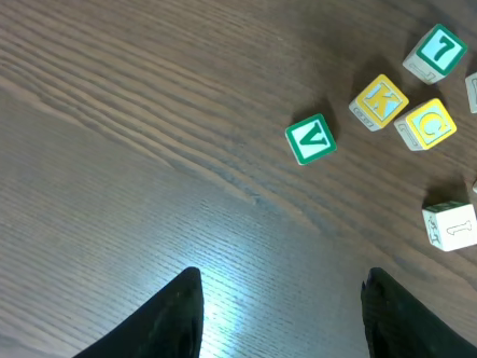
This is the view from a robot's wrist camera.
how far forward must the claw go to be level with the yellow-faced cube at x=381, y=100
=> Along the gripper's pointing direction, the yellow-faced cube at x=381, y=100 lies ahead of the fingertips by 18.5 centimetres.
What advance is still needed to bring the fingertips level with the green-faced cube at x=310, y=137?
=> For the fingertips to be even with the green-faced cube at x=310, y=137, the arm must advance 17.3 centimetres.
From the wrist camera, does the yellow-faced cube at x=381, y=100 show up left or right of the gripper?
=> The lateral correction needed for the yellow-faced cube at x=381, y=100 is to the right.
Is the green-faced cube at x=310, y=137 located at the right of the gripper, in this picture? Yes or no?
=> yes
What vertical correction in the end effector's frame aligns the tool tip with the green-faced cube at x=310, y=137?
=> The gripper's vertical error to the green-faced cube at x=310, y=137, expressed in its own frame, is 2.5 centimetres down.
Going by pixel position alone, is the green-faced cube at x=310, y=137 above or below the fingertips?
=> The green-faced cube at x=310, y=137 appears above the fingertips in the photo.
